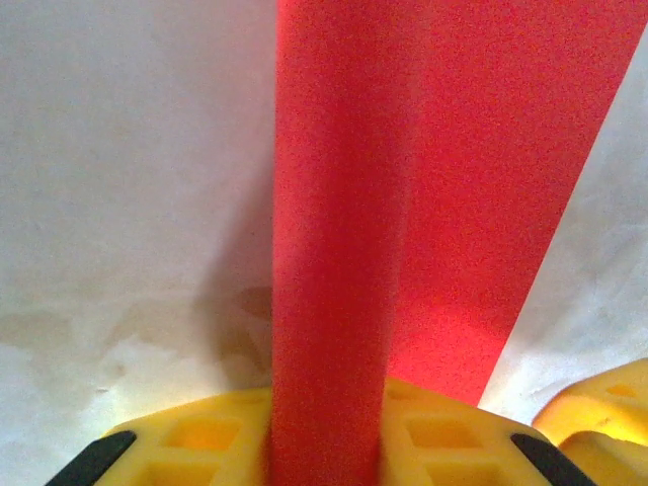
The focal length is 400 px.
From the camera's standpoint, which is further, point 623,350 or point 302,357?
point 623,350

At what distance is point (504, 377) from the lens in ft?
0.408

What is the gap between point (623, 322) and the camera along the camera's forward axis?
14.3 cm

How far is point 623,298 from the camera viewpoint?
133mm

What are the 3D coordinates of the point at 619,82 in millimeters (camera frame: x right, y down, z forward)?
(65, -35, 85)

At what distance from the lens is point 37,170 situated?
0.048 meters

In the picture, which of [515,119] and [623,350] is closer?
[515,119]

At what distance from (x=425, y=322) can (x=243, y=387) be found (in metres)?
0.045

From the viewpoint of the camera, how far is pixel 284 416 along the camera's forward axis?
0.200 feet

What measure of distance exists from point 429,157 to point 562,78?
33 millimetres

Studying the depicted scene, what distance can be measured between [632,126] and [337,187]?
88 millimetres

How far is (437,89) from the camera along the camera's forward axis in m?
0.069

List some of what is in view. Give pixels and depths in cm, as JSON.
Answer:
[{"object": "paper", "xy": [456, 183], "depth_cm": 8.1}]

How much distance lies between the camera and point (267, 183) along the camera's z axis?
0.061 m

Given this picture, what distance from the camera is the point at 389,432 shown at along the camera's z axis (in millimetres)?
64

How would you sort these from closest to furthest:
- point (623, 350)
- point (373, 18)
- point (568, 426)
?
point (373, 18) < point (568, 426) < point (623, 350)

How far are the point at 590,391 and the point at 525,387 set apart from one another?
0.051 meters

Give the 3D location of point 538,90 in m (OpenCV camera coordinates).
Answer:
(0.044, -0.031, 0.078)
